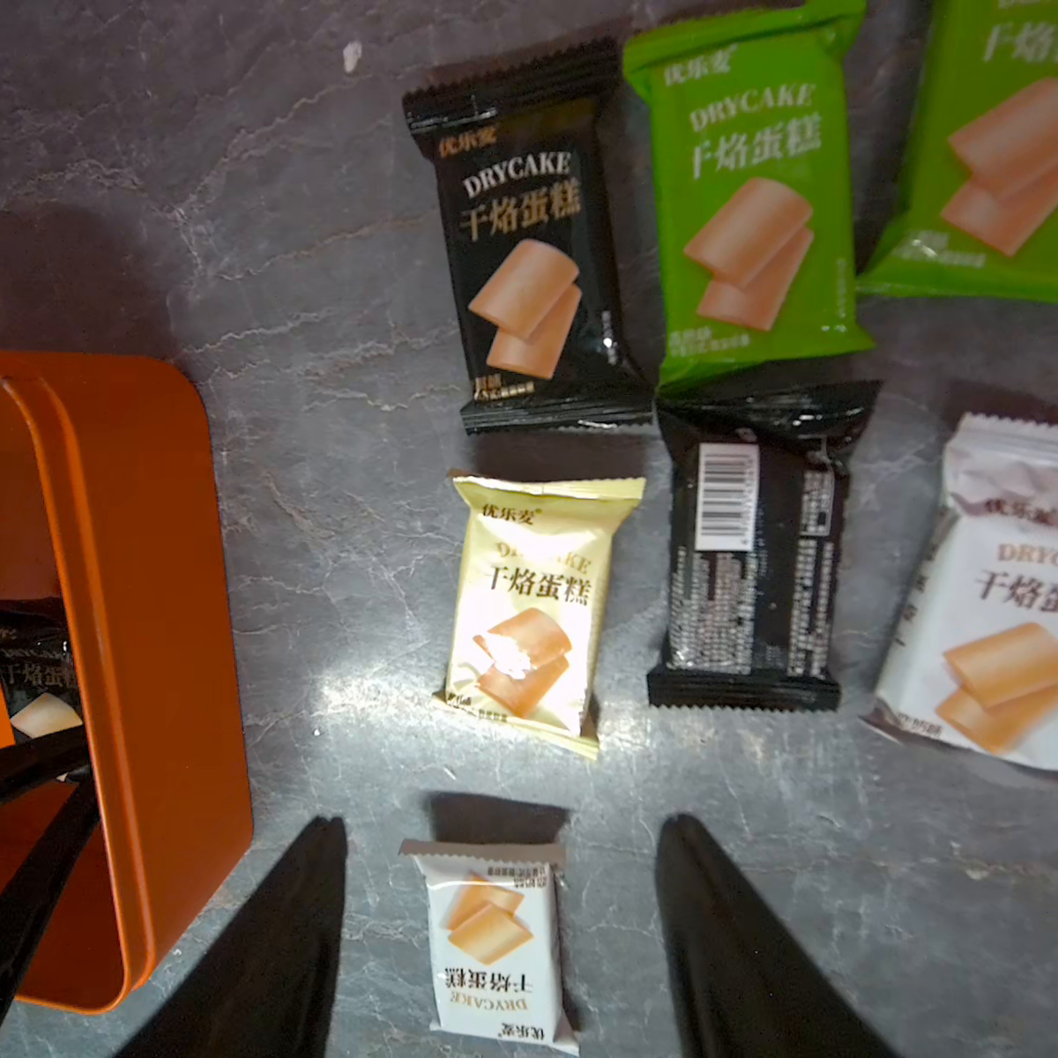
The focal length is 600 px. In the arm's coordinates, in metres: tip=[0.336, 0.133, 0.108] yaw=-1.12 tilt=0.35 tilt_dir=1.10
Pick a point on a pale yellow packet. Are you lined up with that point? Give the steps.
Pale yellow packet: at (529, 605)
Spot straight below the gripper: (559, 648)
Gap right in the picture: about -0.009 m
Gap up in the picture: about 0.012 m
Picture right, in the arm's axes = (cos(yaw), sin(yaw)) = (cos(-1.12), sin(-1.12)) = (0.436, -0.900)
Picture up, in the arm's axes = (-sin(yaw), cos(yaw)) = (0.900, 0.436)
Move = gap right * picture right + gap up * picture up = -0.009 * (0.436, -0.900) + 0.012 * (0.900, 0.436) = (0.007, 0.013) m
Goal = tip + move = (0.336, 0.133) + (0.007, 0.013) = (0.343, 0.146) m
Length of the move = sqrt(0.007^2 + 0.013^2) = 0.015 m
Lined up (within 0.02 m)? 0.015 < 0.02, so yes
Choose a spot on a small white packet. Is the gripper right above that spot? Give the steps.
Small white packet: at (496, 953)
Spot straight below the gripper: (559, 648)
Gap right in the picture: about -0.019 m
Gap up in the picture: about -0.105 m
Picture right, in the arm's axes = (cos(yaw), sin(yaw)) = (cos(-1.12), sin(-1.12)) = (0.436, -0.900)
Picture up, in the arm's axes = (-sin(yaw), cos(yaw)) = (0.900, 0.436)
Move = gap right * picture right + gap up * picture up = -0.019 * (0.436, -0.900) + (-0.105) * (0.900, 0.436) = (-0.103, -0.029) m
Goal = tip + move = (0.336, 0.133) + (-0.103, -0.029) = (0.233, 0.104) m
Length of the move = sqrt((-0.103)^2 + (-0.029)^2) = 0.107 m
Lined up (within 0.02 m)? 0.107 >= 0.02, so no
